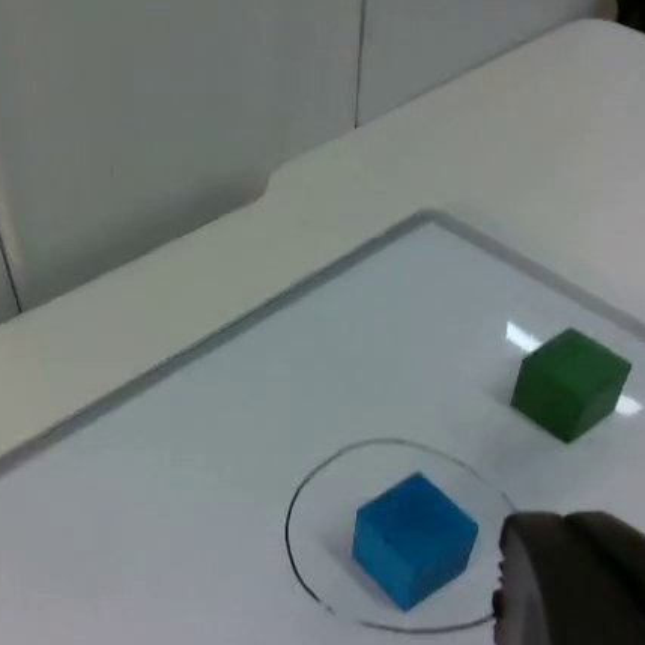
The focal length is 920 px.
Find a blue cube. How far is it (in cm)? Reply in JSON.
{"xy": [415, 540], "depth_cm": 51.1}
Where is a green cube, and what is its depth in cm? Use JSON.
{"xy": [570, 382], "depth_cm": 59.3}
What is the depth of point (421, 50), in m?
0.955
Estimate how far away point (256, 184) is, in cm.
91.0
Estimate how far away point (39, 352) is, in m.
0.724
